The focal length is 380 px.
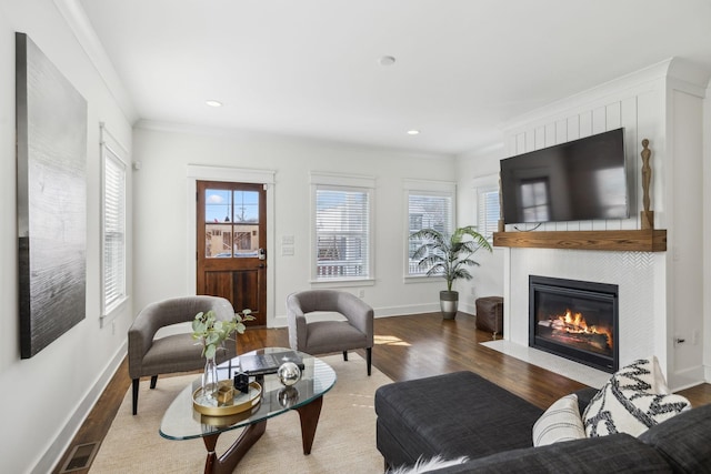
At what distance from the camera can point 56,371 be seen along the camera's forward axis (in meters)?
2.14

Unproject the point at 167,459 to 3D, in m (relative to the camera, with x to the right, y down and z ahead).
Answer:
(-1.05, 1.24, 2.09)

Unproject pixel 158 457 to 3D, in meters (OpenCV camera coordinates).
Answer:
(-1.11, 1.24, 2.11)

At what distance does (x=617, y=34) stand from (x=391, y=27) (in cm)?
154

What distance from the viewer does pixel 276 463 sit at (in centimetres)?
206

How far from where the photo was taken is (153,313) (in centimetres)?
299

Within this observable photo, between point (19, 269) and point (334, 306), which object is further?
point (334, 306)

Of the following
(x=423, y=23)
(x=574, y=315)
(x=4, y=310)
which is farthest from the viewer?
(x=574, y=315)

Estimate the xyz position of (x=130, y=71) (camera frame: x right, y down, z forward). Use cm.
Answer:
(-190, -140, 317)

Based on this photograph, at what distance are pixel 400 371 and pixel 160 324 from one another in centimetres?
214

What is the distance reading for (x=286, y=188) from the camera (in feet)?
17.2

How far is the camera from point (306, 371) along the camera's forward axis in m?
2.41

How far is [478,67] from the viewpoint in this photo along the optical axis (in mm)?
3051

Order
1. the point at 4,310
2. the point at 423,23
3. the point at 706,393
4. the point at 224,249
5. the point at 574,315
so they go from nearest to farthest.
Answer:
the point at 4,310, the point at 423,23, the point at 706,393, the point at 574,315, the point at 224,249

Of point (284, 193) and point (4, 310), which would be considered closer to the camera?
point (4, 310)

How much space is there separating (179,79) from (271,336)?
2.99 metres

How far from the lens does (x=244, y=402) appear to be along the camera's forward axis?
184 centimetres

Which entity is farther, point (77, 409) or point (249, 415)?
point (77, 409)

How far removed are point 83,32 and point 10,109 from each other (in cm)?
117

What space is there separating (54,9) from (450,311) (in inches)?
208

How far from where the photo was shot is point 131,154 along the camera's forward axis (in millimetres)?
4434

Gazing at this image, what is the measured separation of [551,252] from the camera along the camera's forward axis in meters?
3.95

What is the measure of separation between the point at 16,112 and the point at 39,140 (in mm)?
173
